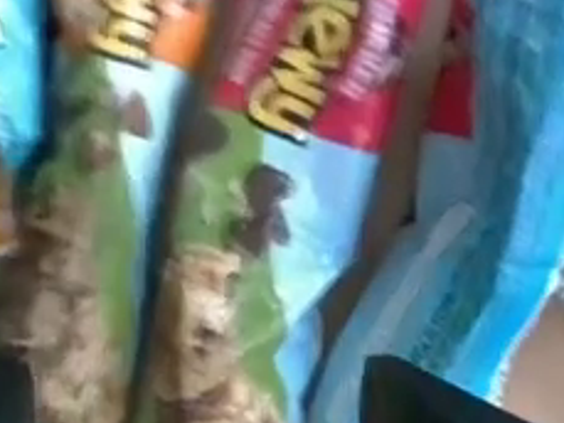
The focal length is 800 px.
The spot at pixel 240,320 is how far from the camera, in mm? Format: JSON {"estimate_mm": 137}
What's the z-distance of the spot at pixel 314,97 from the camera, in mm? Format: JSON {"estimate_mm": 135}
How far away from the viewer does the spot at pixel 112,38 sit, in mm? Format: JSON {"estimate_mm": 129}
